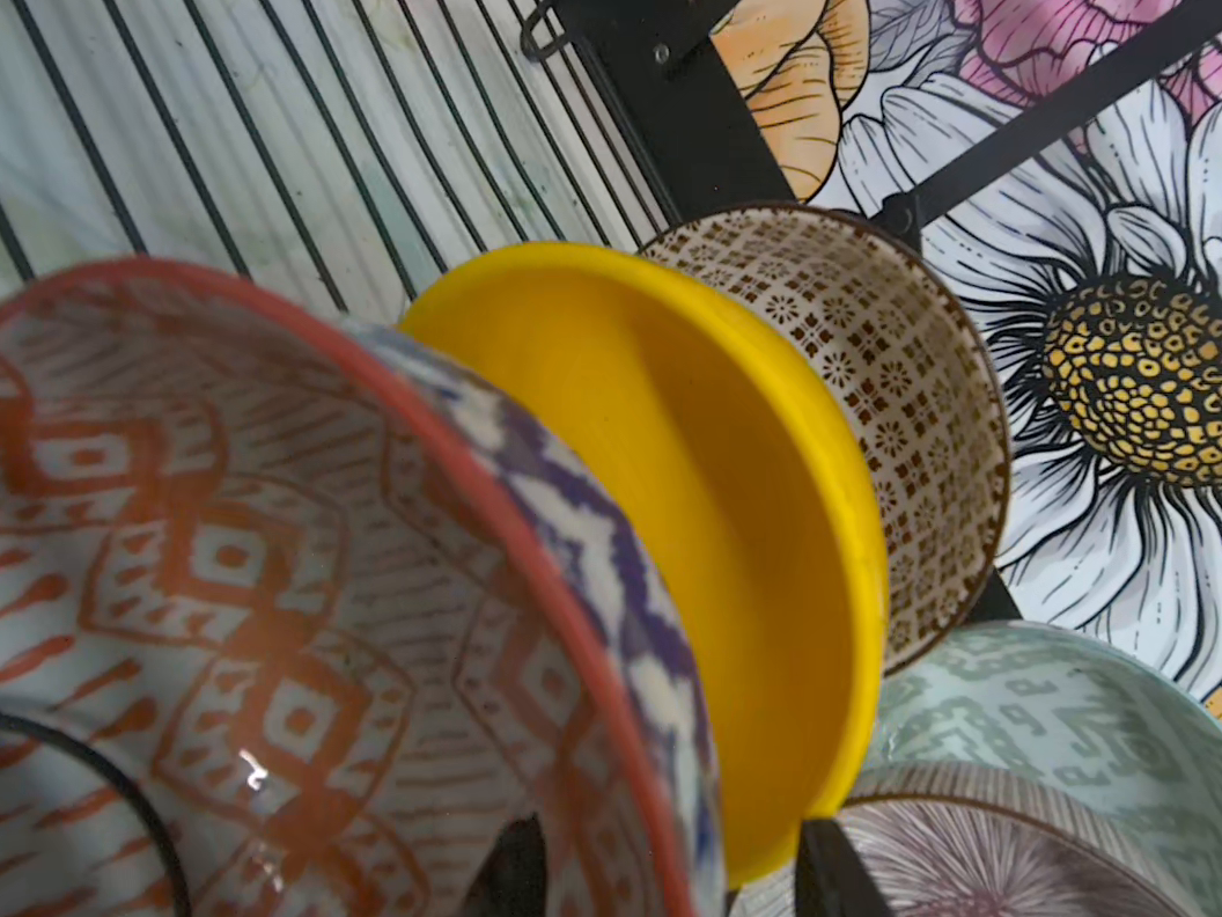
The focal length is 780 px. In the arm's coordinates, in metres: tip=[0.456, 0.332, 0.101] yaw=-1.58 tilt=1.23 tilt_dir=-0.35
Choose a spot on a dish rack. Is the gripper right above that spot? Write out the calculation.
Dish rack: at (264, 24)
Going straight down, the gripper lands at: (424, 912)
Offset right in the picture ≈ -0.073 m
Offset up in the picture ≈ 0.197 m
Picture right, in the arm's axes = (cos(yaw), sin(yaw)) = (cos(-1.58), sin(-1.58)) = (-0.009, -1.000)
Picture up, in the arm's axes = (-sin(yaw), cos(yaw)) = (1.000, -0.009)
Move = offset right × picture right + offset up × picture up = -0.073 × (-0.009, -1.000) + 0.197 × (1.000, -0.009) = (0.198, 0.071) m
Goal = tip + move = (0.456, 0.332) + (0.198, 0.071) = (0.654, 0.403) m
Distance to move = √(0.198² + 0.071²) = 0.210 m
Lined up (within 0.02 m)? 0.210 ≥ 0.02, so no
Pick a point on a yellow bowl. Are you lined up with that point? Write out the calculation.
Yellow bowl: at (704, 420)
Going straight down, the gripper lands at: (424, 912)
Offset right in the picture ≈ 0.003 m
Offset up in the picture ≈ 0.059 m
Picture right, in the arm's axes = (cos(yaw), sin(yaw)) = (cos(-1.58), sin(-1.58)) = (-0.009, -1.000)
Picture up, in the arm's axes = (-sin(yaw), cos(yaw)) = (1.000, -0.009)
Move = offset right × picture right + offset up × picture up = 0.003 × (-0.009, -1.000) + 0.059 × (1.000, -0.009) = (0.059, -0.004) m
Goal = tip + move = (0.456, 0.332) + (0.059, -0.004) = (0.515, 0.328) m
Distance to move = √(0.059² + (-0.004)²) = 0.059 m
Lined up (within 0.02 m)? 0.059 ≥ 0.02, so no
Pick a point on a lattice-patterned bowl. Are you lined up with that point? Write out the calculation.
Lattice-patterned bowl: at (256, 550)
Going straight down, the gripper lands at: (424, 912)
Offset right in the picture ≈ -0.041 m
Offset up in the picture ≈ 0.045 m
Picture right, in the arm's axes = (cos(yaw), sin(yaw)) = (cos(-1.58), sin(-1.58)) = (-0.009, -1.000)
Picture up, in the arm's axes = (-sin(yaw), cos(yaw)) = (1.000, -0.009)
Move = offset right × picture right + offset up × picture up = -0.041 × (-0.009, -1.000) + 0.045 × (1.000, -0.009) = (0.045, 0.041) m
Goal = tip + move = (0.456, 0.332) + (0.045, 0.041) = (0.501, 0.373) m
Distance to move = √(0.045² + 0.041²) = 0.061 m
Lined up (within 0.02 m)? 0.061 ≥ 0.02, so no
